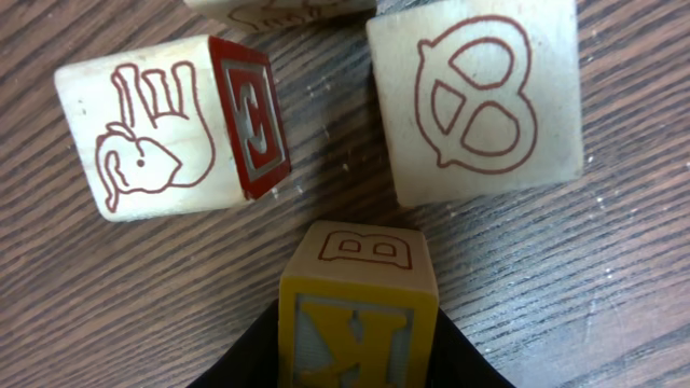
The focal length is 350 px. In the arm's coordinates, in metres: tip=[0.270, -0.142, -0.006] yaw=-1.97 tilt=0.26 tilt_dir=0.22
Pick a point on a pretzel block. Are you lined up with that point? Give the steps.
Pretzel block: at (481, 97)
Going straight down, the gripper lands at: (342, 319)
Offset right in the picture ≈ 0.025 m
Offset up in the picture ≈ 0.057 m
Picture right, in the arm's axes = (cos(yaw), sin(yaw)) = (cos(-1.97), sin(-1.97)) = (-0.389, -0.921)
Picture up, in the arm's axes = (-sin(yaw), cos(yaw)) = (0.921, -0.389)
Move = offset right × picture right + offset up × picture up = 0.025 × (-0.389, -0.921) + 0.057 × (0.921, -0.389) = (0.043, -0.045) m
Target = tip + move = (0.270, -0.142) + (0.043, -0.045) = (0.313, -0.187) m
Length of the move = √(0.043² + (-0.045)²) = 0.062 m
Lined up (within 0.02 m)? 0.062 ≥ 0.02, so no
